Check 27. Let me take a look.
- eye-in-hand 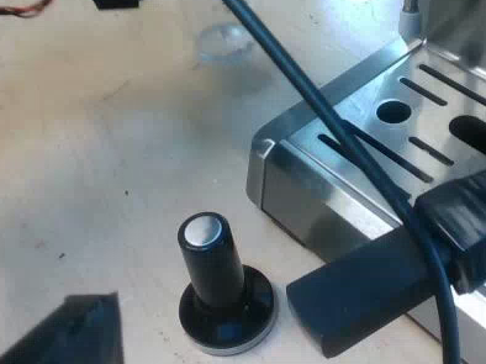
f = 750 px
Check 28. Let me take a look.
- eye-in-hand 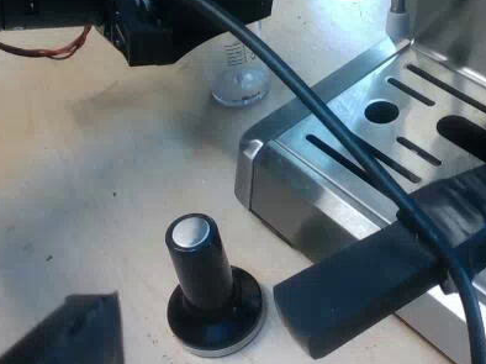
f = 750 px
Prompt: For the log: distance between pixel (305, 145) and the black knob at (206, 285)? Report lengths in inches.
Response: approx. 3.6 inches

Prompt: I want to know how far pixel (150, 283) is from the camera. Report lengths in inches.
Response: approx. 16.7 inches

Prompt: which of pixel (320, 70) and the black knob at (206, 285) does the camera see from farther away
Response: pixel (320, 70)

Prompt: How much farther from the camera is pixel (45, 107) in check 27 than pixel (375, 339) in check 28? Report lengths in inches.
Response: 6.8 inches

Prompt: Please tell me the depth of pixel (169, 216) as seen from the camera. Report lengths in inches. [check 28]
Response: approx. 17.9 inches

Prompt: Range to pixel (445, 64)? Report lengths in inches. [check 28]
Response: approx. 16.7 inches

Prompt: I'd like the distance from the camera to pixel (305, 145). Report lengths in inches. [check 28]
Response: approx. 15.6 inches

